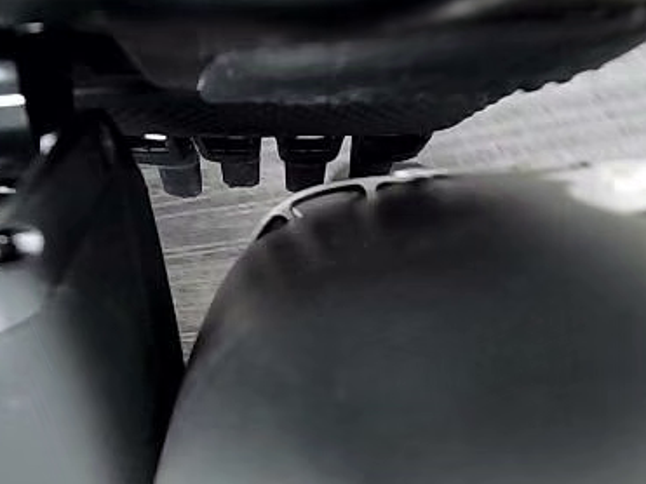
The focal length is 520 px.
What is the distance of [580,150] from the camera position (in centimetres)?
62.8

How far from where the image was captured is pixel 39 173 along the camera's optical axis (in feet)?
0.174

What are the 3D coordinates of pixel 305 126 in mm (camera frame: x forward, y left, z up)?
(95, 3, 20)

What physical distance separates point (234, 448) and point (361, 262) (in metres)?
0.037

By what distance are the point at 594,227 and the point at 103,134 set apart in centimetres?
7.2

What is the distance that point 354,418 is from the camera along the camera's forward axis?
0.205 ft

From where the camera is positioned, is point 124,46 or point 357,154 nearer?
point 124,46

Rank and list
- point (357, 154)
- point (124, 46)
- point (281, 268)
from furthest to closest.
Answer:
point (357, 154), point (281, 268), point (124, 46)

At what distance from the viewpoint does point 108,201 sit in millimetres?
63

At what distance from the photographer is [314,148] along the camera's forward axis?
0.401 feet

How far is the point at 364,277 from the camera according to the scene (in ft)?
0.272

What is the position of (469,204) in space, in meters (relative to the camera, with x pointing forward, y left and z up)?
(0.095, -0.025, 0.006)

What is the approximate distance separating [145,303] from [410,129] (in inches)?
2.21

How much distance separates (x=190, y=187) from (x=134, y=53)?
0.336 ft

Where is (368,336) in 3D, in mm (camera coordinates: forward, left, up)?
(72, -6, -13)

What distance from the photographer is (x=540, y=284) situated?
75 mm

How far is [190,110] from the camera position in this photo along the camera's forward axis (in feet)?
0.271

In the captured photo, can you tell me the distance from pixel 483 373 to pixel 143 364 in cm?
4.3

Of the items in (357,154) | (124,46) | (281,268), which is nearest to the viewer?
(124,46)

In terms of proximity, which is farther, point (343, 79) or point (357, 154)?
point (357, 154)

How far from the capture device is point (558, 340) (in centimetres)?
6.8

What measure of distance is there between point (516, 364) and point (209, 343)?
1.74 inches
